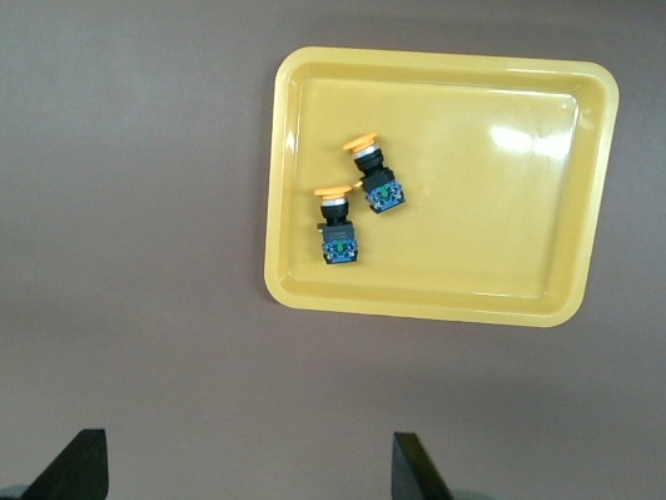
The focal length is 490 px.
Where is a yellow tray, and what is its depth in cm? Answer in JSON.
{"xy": [496, 144], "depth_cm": 50.5}
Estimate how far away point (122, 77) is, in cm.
51.7
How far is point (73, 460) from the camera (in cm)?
12.7
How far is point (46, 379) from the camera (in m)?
0.585
